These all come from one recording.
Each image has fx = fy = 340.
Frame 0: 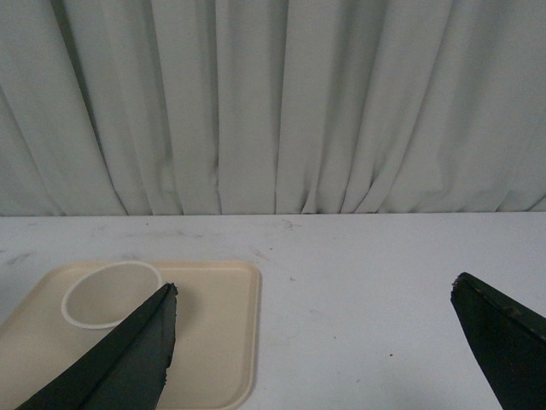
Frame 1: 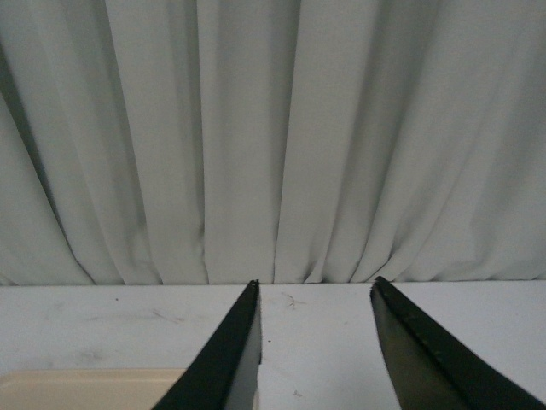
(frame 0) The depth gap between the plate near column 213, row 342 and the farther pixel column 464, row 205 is 23.5 cm.
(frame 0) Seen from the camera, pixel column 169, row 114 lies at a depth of 49.0 cm.
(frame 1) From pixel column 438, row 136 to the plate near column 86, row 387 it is 47.3 cm.
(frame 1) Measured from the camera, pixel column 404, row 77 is 34.7 cm away.
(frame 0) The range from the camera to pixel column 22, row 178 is 57.6 cm.
